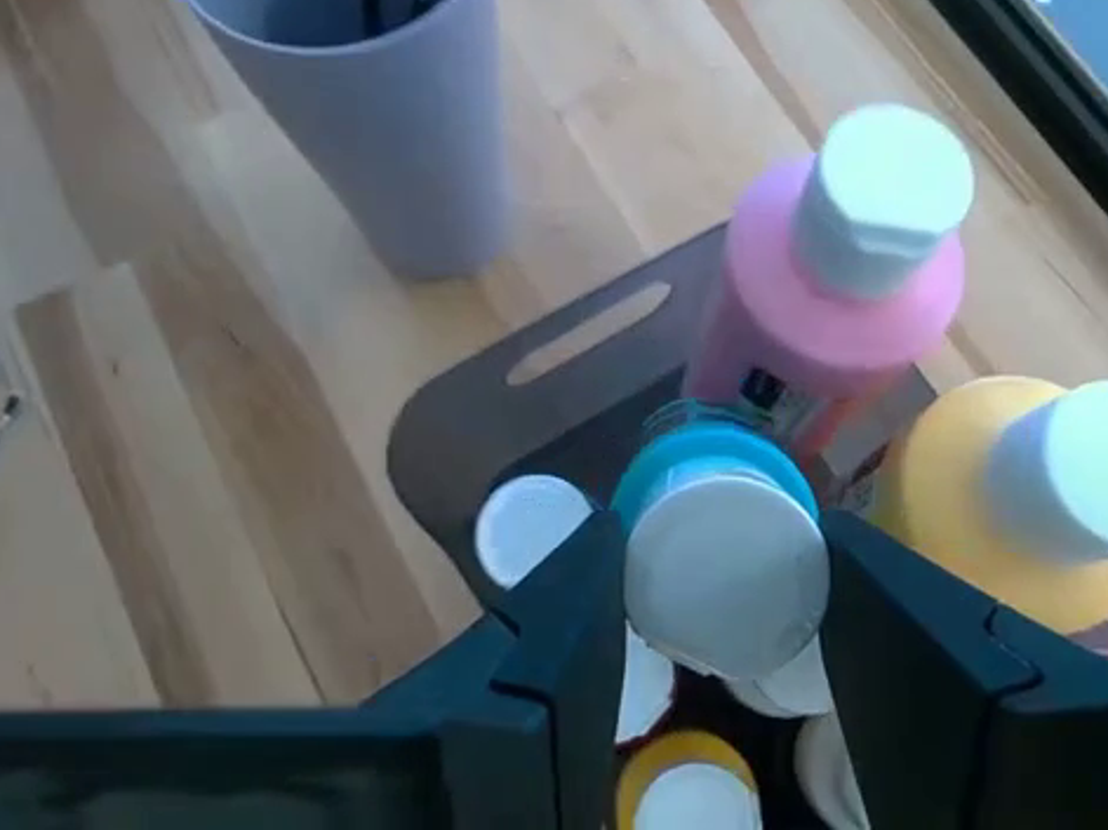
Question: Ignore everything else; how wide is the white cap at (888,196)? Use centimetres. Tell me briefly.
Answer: The physical width of the white cap at (888,196) comes out to 3.3 centimetres.

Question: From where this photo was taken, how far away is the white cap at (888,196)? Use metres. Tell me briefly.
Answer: From the viewpoint of this photo, the white cap at (888,196) is 0.127 metres away.

